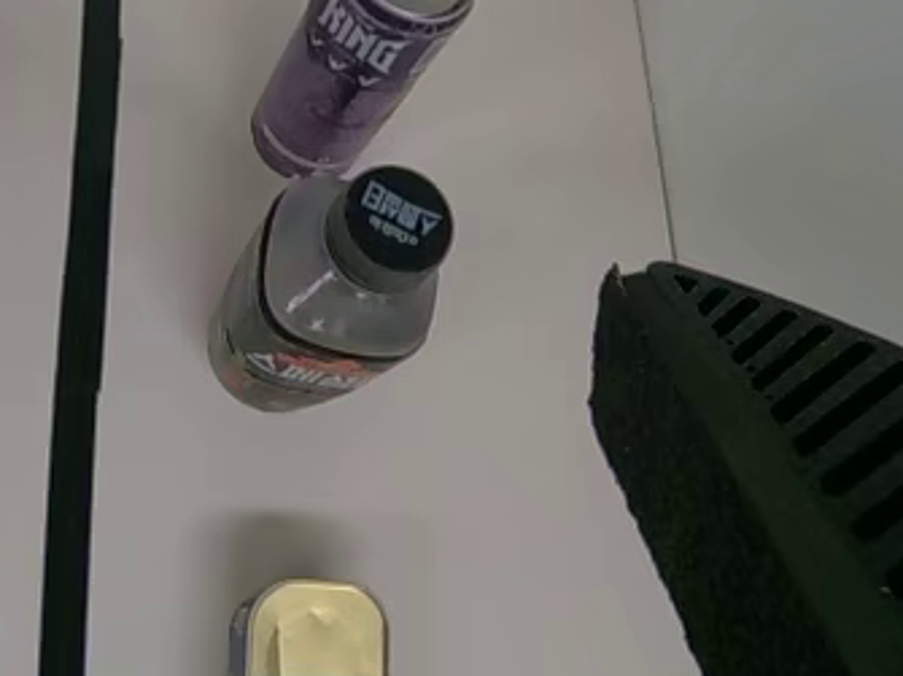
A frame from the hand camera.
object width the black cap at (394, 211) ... 4 centimeters
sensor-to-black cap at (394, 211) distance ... 35 centimeters
